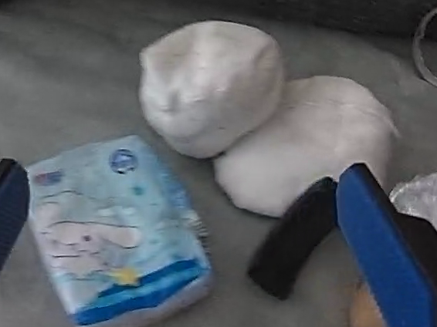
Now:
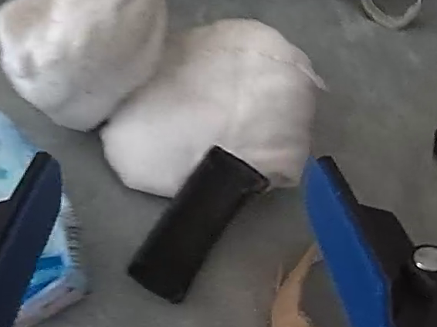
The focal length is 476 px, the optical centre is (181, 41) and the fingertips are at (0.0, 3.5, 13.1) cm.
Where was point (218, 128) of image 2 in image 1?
[320, 164]
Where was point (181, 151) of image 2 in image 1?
[288, 180]
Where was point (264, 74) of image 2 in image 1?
[358, 123]
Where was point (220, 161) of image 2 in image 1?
[327, 190]
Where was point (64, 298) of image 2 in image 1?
[197, 294]
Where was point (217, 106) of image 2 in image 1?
[320, 146]
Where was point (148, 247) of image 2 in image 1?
[260, 256]
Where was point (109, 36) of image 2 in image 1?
[246, 85]
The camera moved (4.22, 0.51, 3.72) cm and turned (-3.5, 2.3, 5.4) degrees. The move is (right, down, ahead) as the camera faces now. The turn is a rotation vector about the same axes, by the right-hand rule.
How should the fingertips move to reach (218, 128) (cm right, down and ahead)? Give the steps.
Same point in image 1: (320, 164)
Lens distortion: too large to triangulate
Depth by eye: about 15.1 cm
Right of the camera = (x - centre x) * depth / focal length = (218 - 181) * 15.1 / 476 = 1.2 cm
Down from the camera = (y - centre y) * depth / focal length = (128 - 41) * 15.1 / 476 = 2.8 cm
From the fingertips = (right, down, depth) - fingertips = (1.2, 2.8, 15.1) - (0.0, 3.5, 13.1) = (1.2, -0.7, 2.0) cm
Would the fingertips close on that exact spot? no
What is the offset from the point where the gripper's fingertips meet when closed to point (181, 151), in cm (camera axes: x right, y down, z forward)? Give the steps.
Same point in image 1: (288, 180)
Lens distortion: too large to triangulate
Depth by eye: about 15.3 cm
Right of the camera = (x - centre x) * depth / focal length = (181 - 181) * 15.3 / 476 = 0.0 cm
Down from the camera = (y - centre y) * depth / focal length = (151 - 41) * 15.3 / 476 = 3.5 cm
From the fingertips = (right, down, depth) - fingertips = (0.0, 3.5, 15.3) - (0.0, 3.5, 13.1) = (0.0, 0.0, 2.2) cm
Would the fingertips close on that exact spot? no
